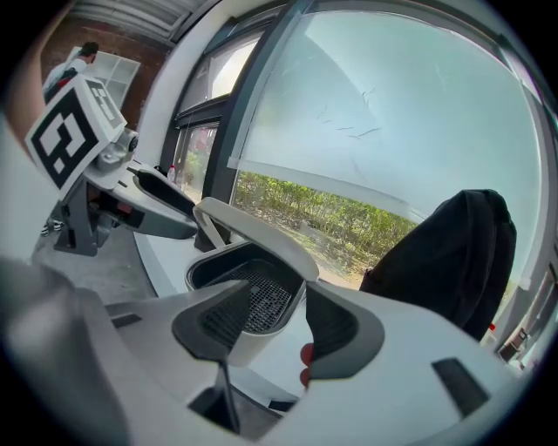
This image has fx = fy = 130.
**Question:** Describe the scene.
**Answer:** A wide fisheye view shows grey gripper jaws in front of an open, lidded container with a dark interior, on a white surface. Behind it are large windows with a pale shade partly lowered and green plants outside. A black padded-looking object is on the right, while a device with a black-and-white marker and a person in the background are on the left.

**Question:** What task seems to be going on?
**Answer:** Handling a lidded container

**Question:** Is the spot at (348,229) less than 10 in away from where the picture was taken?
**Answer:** No.

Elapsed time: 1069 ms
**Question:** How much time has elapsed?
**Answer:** 1069 ms

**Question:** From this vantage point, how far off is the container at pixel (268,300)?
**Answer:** Around 9.2 in.

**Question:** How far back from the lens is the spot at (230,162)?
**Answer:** Around 21.5 in.

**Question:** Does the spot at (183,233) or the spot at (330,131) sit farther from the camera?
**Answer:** The spot at (330,131).

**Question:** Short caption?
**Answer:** Gripper near an open container by a window

